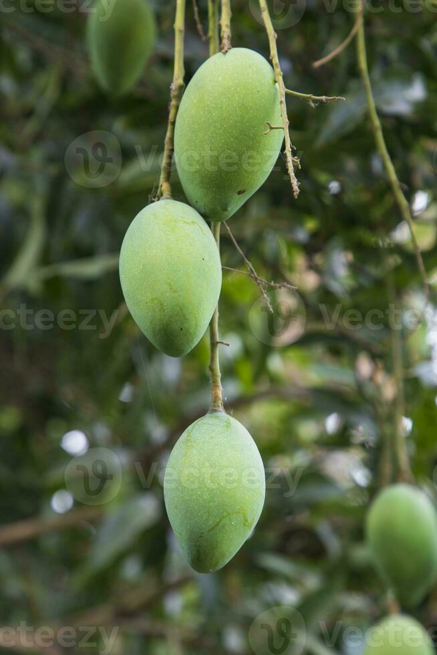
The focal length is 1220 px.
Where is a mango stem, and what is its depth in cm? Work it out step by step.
Pixel: (214, 347)
Edge pixels: (214, 222), (216, 411)
Size in the image = √((216 - 214)² + (411 - 222)²) = 189 px
Actual size ≈ 11.6 cm
Distance from the camera = focal length × actual size / size in the image = 1220 × 11.6 / 189 = 74.9 cm
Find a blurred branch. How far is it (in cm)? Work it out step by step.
Pixel: (385, 152)
Edge pixels: (361, 21), (427, 300)
Size in the image = √((427 - 361)² + (300 - 21)²) = 287 px
Actual size ≈ 22.5 cm
Distance from the camera = focal length × actual size / size in the image = 1220 × 22.5 / 287 = 95.6 cm
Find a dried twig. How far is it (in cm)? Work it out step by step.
Pixel: (254, 274)
Edge pixels: (223, 221), (272, 313)
Size in the image = √((272 - 223)² + (313 - 221)²) = 104 px
Actual size ≈ 6.5 cm
Distance from the camera = focal length × actual size / size in the image = 1220 × 6.5 / 104 = 76.2 cm
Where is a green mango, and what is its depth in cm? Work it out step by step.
Pixel: (228, 132)
Edge pixels: (210, 220), (242, 47)
Size in the image = √((242 - 210)² + (220 - 47)²) = 176 px
Actual size ≈ 10.5 cm
Distance from the camera = focal length × actual size / size in the image = 1220 × 10.5 / 176 = 72.8 cm
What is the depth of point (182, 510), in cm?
71.6
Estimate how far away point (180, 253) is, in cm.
70.7
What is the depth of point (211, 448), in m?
0.71
